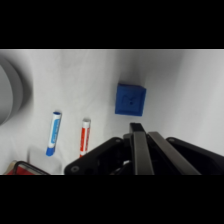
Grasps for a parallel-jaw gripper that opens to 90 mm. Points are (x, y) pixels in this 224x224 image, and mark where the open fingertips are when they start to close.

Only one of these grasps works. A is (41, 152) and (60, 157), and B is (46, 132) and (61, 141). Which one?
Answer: B

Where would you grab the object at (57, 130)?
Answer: [[47, 132], [61, 136]]

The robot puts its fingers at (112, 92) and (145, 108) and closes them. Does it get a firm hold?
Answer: Yes

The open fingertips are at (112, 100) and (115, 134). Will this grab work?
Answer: No

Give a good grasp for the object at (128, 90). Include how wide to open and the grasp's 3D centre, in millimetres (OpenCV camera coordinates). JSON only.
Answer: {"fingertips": [[110, 97], [146, 101]], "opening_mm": 75, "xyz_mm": [34, -28, 253]}

